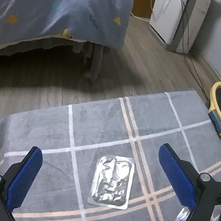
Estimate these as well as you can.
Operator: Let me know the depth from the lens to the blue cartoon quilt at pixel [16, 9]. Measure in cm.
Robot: 37.4 centimetres
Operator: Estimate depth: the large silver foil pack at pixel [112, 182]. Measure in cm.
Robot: 23.6 centimetres
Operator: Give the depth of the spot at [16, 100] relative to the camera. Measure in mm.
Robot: 561 millimetres
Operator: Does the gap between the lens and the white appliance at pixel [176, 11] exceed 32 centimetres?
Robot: yep
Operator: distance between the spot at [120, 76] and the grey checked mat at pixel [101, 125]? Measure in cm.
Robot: 47.9 centimetres
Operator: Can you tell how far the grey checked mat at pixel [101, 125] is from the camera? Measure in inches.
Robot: 11.9 inches
